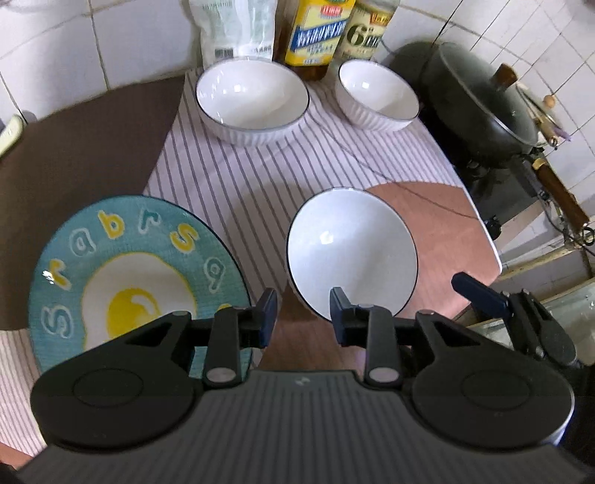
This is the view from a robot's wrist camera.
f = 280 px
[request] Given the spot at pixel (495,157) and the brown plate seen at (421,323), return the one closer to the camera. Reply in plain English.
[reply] I can't answer that: there isn't a brown plate in the photo.
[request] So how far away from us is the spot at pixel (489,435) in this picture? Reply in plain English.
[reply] It's roughly 1.4 inches from the lens.
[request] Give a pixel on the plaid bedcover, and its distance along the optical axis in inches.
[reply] This photo doesn't show any plaid bedcover.
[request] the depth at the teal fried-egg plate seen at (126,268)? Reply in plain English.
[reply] About 7.6 inches.
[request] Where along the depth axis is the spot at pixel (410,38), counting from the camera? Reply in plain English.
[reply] It's 13.8 inches away.
